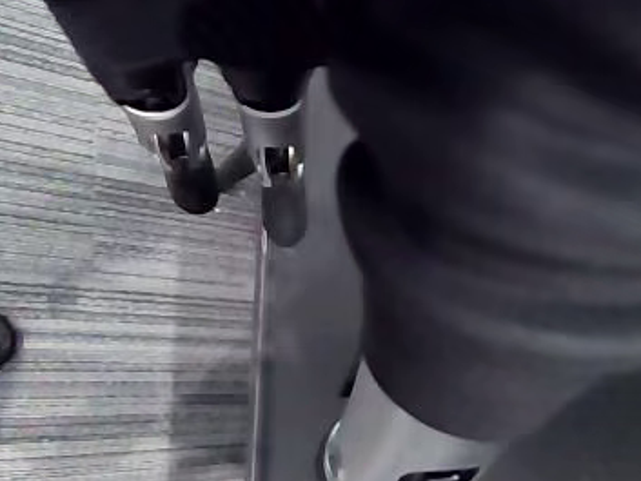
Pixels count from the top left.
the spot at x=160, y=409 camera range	59 centimeters
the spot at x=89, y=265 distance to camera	58 centimeters
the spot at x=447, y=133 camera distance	6 centimeters
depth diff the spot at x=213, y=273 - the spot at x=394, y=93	57 centimeters
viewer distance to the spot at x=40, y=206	57 centimeters
